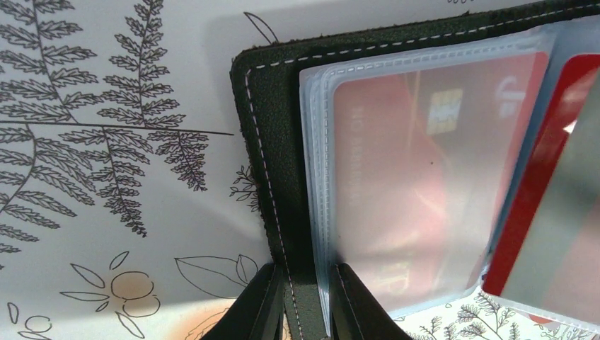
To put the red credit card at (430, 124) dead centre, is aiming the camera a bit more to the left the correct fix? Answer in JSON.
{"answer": "no"}
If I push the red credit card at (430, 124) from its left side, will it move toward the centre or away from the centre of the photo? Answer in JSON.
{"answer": "away from the centre"}
